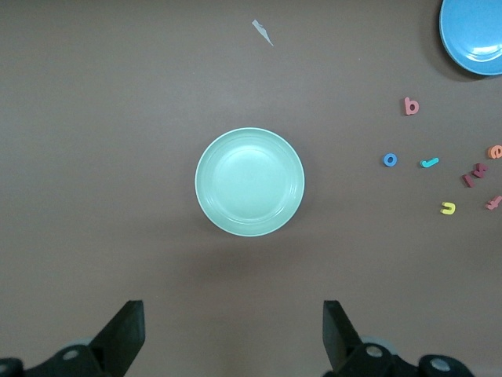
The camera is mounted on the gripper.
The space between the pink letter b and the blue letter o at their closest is 7 centimetres.
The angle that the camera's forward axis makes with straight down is 8 degrees.
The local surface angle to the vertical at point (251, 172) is 89 degrees.
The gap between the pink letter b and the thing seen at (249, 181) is 22 centimetres.
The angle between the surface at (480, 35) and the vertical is 89 degrees.
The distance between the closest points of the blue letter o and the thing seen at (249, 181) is 16 centimetres.
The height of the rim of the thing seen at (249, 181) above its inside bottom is 2 centimetres.
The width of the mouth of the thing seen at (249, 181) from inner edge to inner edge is 19 centimetres.
